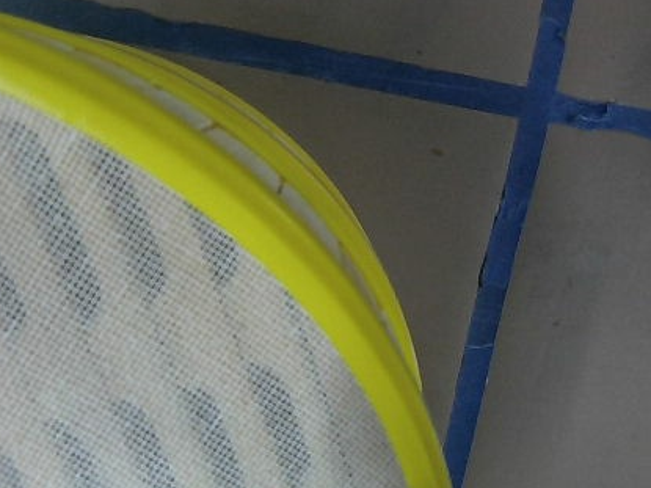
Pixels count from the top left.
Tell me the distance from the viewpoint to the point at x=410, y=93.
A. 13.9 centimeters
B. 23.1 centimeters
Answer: B.
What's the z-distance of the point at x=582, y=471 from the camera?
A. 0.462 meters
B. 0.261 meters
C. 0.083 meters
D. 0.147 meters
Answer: B.
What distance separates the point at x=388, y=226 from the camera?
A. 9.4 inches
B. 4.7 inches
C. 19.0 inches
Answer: A.
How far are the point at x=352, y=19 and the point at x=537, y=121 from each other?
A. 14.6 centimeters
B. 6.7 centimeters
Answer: B.
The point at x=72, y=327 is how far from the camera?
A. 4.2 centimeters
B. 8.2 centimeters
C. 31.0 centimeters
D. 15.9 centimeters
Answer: D.
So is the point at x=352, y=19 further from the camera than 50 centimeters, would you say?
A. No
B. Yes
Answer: A.
